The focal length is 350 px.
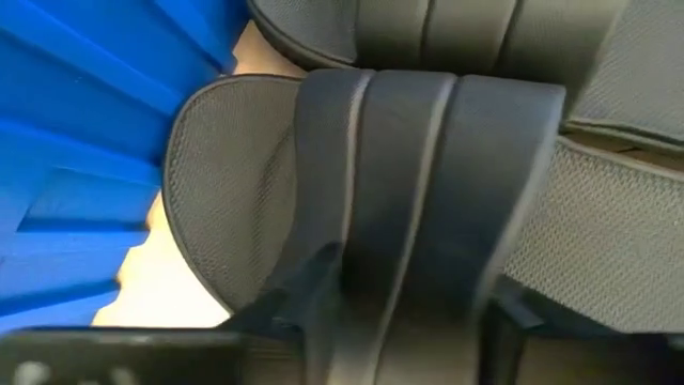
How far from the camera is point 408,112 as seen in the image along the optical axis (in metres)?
0.086

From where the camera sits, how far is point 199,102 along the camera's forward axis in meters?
0.141

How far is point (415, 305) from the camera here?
8.6cm

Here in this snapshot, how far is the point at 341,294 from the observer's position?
0.094 m

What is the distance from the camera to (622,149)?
0.413ft

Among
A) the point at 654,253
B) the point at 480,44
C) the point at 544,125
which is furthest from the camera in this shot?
the point at 654,253

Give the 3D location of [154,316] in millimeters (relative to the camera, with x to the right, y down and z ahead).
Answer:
(-92, 58, 165)

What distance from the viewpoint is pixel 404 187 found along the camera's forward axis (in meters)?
0.087

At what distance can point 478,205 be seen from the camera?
0.260ft

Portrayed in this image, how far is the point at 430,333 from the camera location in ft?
0.276

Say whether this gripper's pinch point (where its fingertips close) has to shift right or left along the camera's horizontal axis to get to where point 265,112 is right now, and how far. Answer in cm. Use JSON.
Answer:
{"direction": "left", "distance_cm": 4.1}

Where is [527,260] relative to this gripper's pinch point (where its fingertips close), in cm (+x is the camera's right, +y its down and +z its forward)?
(5.5, 0.4, 1.3)

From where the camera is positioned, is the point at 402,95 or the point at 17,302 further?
the point at 17,302

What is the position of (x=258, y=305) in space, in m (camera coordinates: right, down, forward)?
(-0.016, 0.020, 0.065)

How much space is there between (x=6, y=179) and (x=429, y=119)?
0.385 ft

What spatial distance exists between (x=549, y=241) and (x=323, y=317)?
0.291 feet

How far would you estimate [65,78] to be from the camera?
0.100 metres

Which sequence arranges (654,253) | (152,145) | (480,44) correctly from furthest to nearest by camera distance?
(152,145)
(654,253)
(480,44)

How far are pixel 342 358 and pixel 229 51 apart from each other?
0.141 m

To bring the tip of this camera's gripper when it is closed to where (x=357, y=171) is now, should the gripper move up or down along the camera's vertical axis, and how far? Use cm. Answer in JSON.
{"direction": "up", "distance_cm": 2.6}

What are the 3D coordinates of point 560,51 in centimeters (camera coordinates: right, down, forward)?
(5.7, -3.8, 9.1)

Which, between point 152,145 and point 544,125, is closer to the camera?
point 544,125

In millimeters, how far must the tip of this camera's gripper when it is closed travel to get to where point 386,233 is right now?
22

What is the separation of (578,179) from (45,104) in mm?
172

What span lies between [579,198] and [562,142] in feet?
0.068

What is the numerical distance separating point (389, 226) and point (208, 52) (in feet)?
0.371
